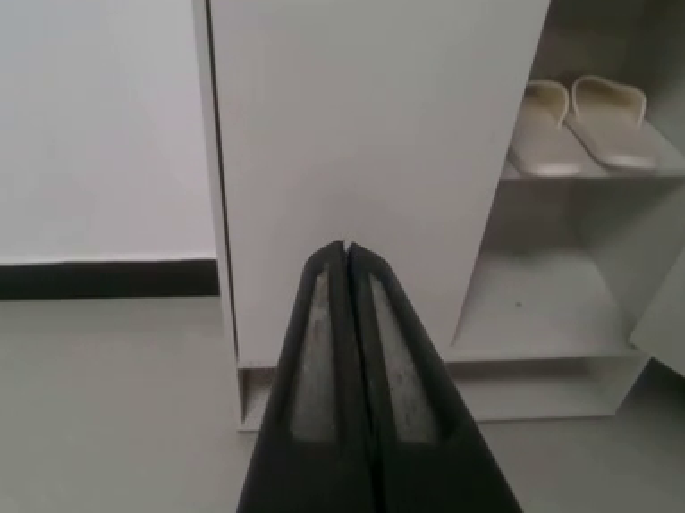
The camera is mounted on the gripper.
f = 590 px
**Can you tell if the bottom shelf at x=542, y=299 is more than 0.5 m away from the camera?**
yes

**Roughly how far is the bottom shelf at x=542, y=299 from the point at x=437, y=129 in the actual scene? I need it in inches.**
approx. 15.7 in

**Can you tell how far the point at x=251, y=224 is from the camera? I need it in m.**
approx. 0.548 m

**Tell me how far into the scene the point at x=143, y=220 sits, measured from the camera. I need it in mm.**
approx. 887 mm

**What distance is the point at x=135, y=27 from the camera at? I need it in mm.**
approx. 709 mm

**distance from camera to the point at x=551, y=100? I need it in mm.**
approx. 708 mm

